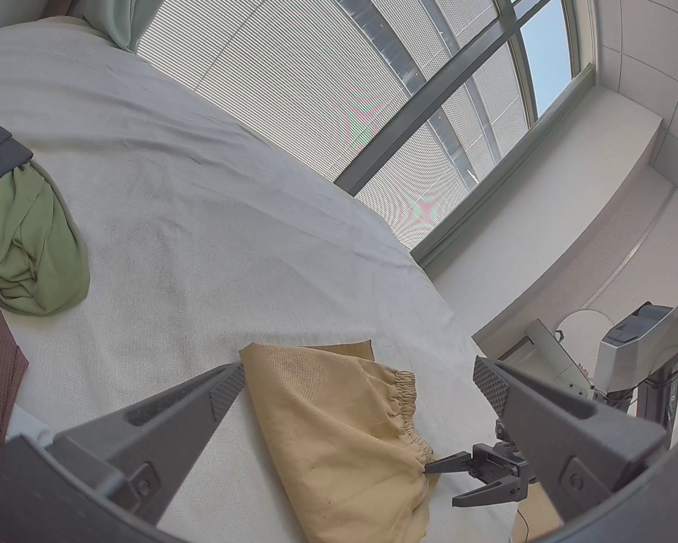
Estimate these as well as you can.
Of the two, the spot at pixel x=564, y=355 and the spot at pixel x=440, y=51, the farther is the spot at pixel x=564, y=355.
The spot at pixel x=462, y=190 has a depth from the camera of 1.89 metres.
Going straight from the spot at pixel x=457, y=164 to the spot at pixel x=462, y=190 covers 0.30 metres.
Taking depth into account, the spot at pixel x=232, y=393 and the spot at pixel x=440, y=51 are 1.76 metres apart.
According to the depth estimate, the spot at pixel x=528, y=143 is 1.52 metres from the camera.
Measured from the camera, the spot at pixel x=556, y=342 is 1.64 metres away.
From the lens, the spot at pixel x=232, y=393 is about 0.09 metres away.
